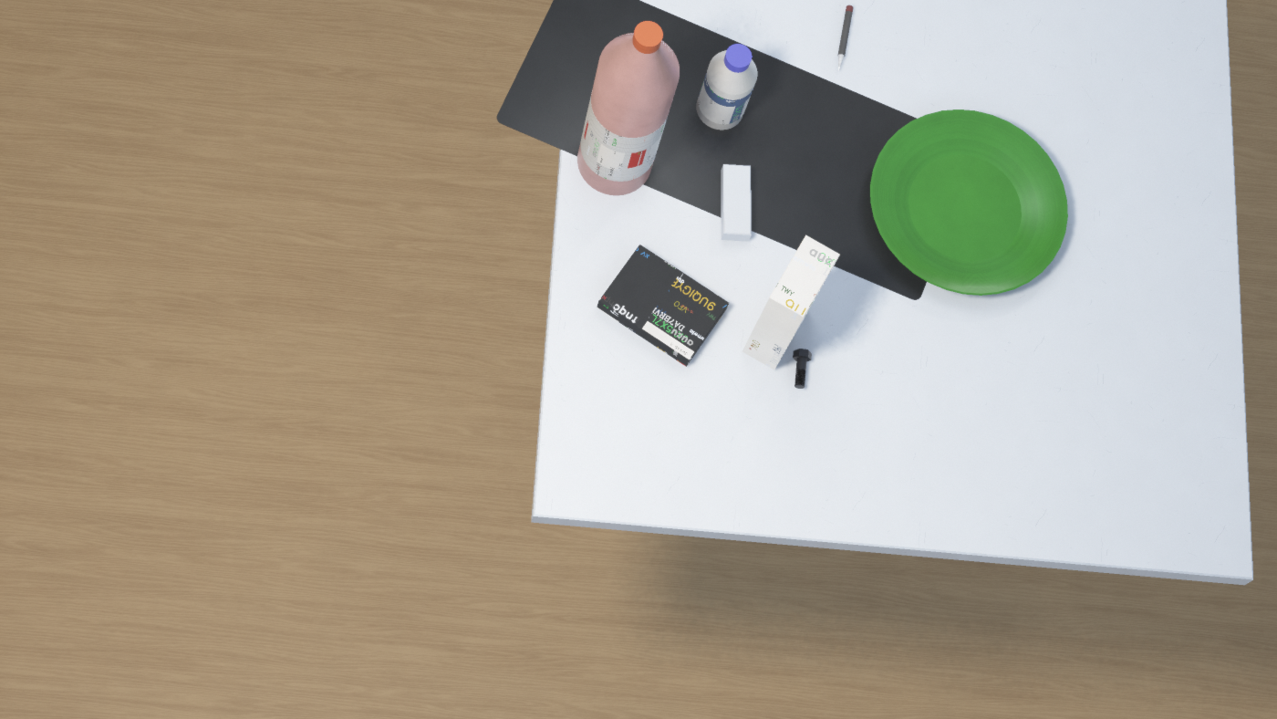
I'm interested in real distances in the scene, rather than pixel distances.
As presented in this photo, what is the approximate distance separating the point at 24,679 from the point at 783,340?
1378 mm

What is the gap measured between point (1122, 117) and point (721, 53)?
1.716 ft

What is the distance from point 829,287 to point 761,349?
0.436ft

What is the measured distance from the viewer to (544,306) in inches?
132.00

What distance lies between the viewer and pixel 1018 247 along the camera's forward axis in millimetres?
2480

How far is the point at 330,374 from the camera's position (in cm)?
327.0

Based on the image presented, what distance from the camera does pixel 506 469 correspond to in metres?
3.253

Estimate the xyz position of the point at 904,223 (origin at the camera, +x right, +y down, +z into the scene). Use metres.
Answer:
(0.313, -0.161, 2.471)

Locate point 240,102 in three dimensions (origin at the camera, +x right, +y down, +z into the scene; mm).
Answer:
(-647, -417, 3406)

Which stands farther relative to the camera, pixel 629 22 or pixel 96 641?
pixel 96 641

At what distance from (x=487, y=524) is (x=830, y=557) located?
537 millimetres

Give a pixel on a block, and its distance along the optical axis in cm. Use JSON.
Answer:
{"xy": [735, 203], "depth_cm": 243.8}

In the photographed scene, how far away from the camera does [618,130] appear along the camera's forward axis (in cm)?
228.8

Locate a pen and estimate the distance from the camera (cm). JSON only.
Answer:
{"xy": [845, 35], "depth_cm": 254.6}

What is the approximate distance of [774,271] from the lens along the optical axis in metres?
2.439

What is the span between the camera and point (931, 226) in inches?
97.58

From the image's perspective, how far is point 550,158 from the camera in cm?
344.2

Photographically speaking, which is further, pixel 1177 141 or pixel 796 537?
pixel 1177 141

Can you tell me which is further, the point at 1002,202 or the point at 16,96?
the point at 16,96
